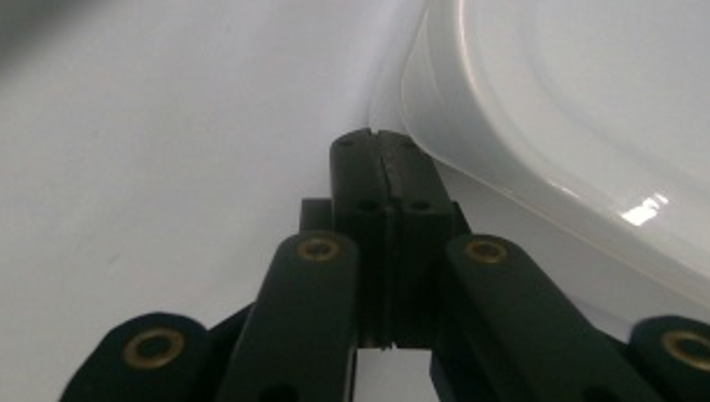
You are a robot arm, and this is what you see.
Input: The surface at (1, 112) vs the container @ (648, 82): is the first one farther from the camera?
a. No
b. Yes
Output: a
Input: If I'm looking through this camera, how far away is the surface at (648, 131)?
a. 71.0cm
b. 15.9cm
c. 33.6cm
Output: b
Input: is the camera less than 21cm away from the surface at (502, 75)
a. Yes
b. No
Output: a
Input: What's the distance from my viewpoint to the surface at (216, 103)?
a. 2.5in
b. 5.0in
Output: b
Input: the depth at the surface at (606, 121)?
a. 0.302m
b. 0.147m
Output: b
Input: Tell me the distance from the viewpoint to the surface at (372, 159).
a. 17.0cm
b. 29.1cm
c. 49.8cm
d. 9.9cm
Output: d
